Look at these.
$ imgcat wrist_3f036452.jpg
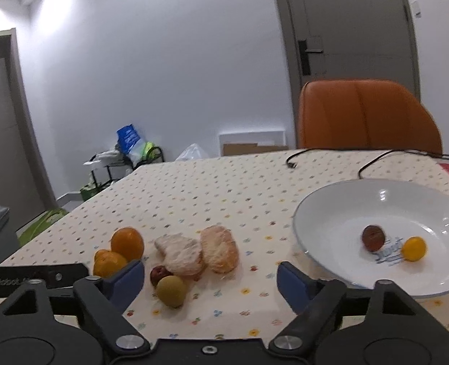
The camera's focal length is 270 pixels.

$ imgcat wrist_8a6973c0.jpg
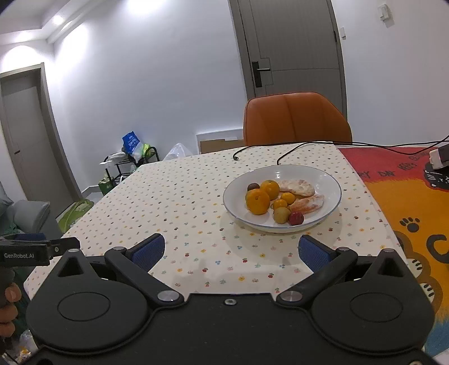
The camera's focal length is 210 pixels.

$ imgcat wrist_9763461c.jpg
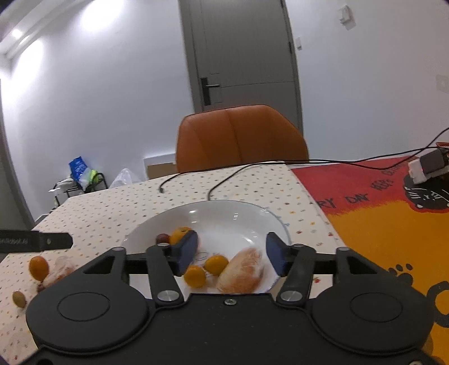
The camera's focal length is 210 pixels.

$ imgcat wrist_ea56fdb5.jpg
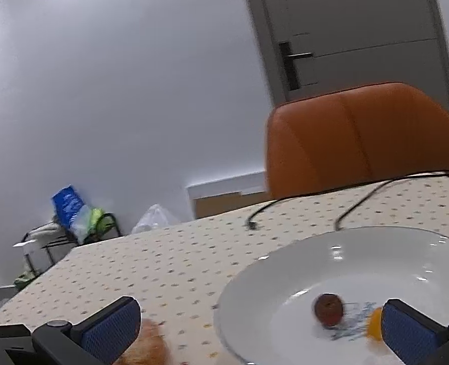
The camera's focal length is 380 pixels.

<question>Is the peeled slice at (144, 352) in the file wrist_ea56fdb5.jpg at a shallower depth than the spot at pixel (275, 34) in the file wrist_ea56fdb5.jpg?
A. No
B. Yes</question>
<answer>B</answer>
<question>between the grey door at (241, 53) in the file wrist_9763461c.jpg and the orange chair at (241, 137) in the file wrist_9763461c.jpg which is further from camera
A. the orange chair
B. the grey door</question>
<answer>B</answer>
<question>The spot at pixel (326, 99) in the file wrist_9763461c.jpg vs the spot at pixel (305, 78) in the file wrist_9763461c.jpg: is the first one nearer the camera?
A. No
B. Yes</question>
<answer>B</answer>
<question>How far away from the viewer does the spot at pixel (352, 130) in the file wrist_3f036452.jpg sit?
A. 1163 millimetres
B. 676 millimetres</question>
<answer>B</answer>
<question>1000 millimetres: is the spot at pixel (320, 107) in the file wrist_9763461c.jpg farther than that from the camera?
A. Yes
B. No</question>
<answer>A</answer>
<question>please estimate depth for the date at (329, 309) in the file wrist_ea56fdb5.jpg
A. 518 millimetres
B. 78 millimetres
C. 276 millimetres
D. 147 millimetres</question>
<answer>C</answer>
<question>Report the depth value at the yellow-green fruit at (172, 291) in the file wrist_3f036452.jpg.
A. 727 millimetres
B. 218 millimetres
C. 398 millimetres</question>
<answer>B</answer>
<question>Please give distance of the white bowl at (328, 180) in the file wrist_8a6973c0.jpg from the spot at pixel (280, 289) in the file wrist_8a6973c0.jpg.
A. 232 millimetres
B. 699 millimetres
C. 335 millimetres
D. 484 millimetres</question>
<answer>A</answer>
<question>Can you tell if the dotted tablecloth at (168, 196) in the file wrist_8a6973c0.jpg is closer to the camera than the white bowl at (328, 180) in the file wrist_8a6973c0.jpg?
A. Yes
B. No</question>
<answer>B</answer>
